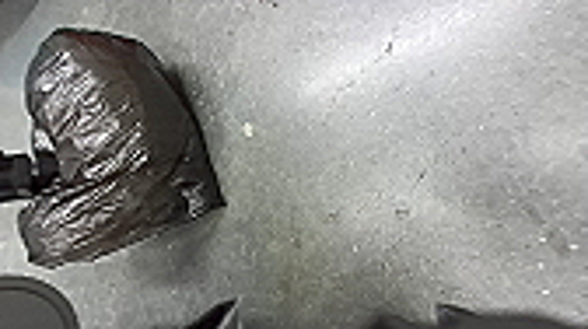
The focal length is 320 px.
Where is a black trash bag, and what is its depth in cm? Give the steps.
Location: (134, 187)
Edge pixels: (59, 30), (130, 242)
Apparent size = sqrt((130 - 59)**2 + (242 - 30)**2) = 224 px
True size ~ 29.0 cm
Depth = focal length * true size / apparent size = 320 * 29.0 / 224 = 41.4 cm
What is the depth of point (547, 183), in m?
0.272
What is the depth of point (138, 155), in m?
0.402
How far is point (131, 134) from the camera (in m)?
0.402
